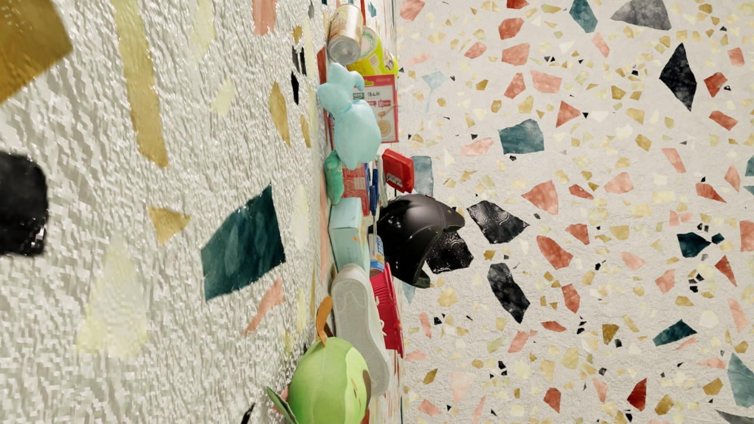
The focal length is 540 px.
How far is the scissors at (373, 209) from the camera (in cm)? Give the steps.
Opposite edges: (374, 168), (372, 255)
Real size across the line of sight ≈ 16.7 cm
Size in pixels = √((374 − 372)² + (255 − 168)²) = 87 px
Distance = focal length × real size / size in pixels = 540 × 16.7 / 87 = 103.7 cm
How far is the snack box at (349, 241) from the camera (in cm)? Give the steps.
Opposite edges: (356, 197), (366, 275)
Real size across the line of sight ≈ 13.9 cm
Size in pixels = √((366 − 356)² + (275 − 197)²) = 79 px
Distance = focal length × real size / size in pixels = 540 × 13.9 / 79 = 95.0 cm
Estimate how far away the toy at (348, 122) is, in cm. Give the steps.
Opposite edges: (332, 62), (365, 163)
Real size across the line of sight ≈ 17.0 cm
Size in pixels = √((365 − 332)² + (163 − 62)²) = 106 px
Distance = focal length × real size / size in pixels = 540 × 17.0 / 106 = 86.6 cm
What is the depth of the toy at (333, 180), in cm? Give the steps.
Opposite edges: (332, 150), (336, 204)
Real size across the line of sight ≈ 8.8 cm
Size in pixels = √((336 − 332)² + (204 − 150)²) = 54 px
Distance = focal length × real size / size in pixels = 540 × 8.8 / 54 = 88.0 cm
